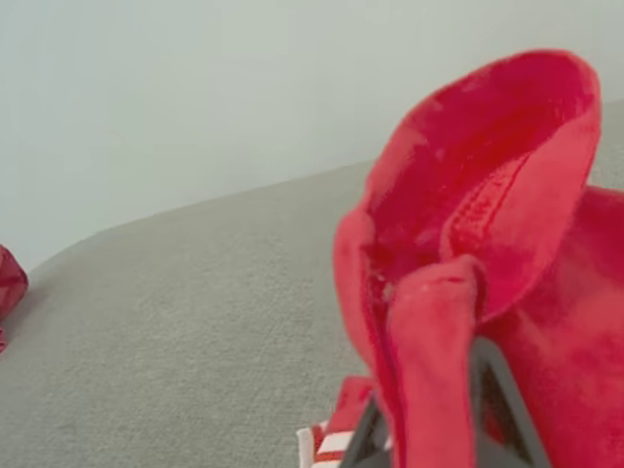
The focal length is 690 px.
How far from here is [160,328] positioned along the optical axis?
1.282ft

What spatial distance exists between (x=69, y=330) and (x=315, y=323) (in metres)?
0.214

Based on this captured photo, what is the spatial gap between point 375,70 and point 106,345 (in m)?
0.365

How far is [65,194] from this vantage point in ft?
3.176

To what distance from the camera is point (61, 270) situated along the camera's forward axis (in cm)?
60.8

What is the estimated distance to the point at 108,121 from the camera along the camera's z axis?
0.853 metres

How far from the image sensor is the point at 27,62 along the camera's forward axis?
0.857m

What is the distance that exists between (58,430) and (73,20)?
54.2cm

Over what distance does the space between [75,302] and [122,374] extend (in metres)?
0.157

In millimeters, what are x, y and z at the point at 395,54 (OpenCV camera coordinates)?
(76, -157, 635)

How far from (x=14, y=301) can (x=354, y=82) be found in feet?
1.112

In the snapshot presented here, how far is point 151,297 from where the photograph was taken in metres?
0.440

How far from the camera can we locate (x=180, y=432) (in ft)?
0.971

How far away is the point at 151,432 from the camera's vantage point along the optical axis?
1.011ft

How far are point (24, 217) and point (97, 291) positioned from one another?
0.580m

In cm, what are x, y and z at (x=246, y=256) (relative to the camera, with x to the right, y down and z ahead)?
(-3.6, 1.4, 42.1)

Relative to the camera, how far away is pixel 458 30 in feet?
1.952

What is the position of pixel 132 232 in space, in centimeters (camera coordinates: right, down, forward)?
(-13.9, 0.2, 60.2)
